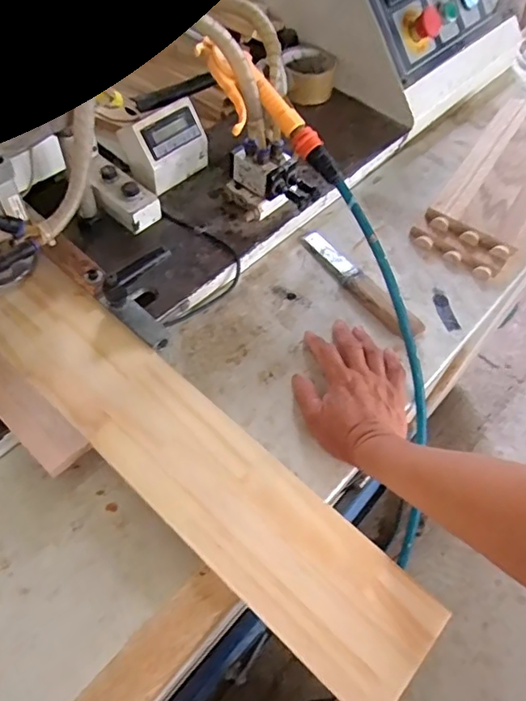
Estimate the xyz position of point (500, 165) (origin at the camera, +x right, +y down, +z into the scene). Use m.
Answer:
(0.322, -0.251, 0.717)

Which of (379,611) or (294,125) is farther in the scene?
(294,125)

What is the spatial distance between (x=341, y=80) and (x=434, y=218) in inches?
11.05

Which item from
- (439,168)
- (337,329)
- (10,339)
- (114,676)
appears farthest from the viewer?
(439,168)

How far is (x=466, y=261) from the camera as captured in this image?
65.3 centimetres

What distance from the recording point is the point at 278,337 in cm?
57.1

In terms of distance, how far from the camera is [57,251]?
0.551 meters

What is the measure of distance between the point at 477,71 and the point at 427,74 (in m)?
0.150

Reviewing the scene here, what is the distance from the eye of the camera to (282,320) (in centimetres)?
58.5

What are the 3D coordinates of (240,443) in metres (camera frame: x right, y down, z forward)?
(-0.019, 0.082, 0.462)

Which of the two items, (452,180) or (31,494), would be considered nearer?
(31,494)

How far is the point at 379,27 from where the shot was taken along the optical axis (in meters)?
0.698

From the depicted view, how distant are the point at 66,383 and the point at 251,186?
310mm

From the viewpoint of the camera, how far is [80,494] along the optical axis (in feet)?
1.536

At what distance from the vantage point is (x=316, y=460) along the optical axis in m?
0.496

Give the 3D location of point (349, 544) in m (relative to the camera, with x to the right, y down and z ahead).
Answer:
(0.070, 0.155, 0.423)

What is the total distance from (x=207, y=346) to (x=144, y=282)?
99 millimetres

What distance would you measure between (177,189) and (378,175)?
0.942 ft

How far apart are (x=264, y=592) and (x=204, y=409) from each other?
16.1 cm

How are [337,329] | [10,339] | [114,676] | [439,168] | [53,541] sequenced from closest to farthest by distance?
[114,676], [53,541], [10,339], [337,329], [439,168]

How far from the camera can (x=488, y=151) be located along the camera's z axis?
0.724 metres

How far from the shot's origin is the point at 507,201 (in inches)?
26.50

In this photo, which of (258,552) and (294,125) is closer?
(258,552)
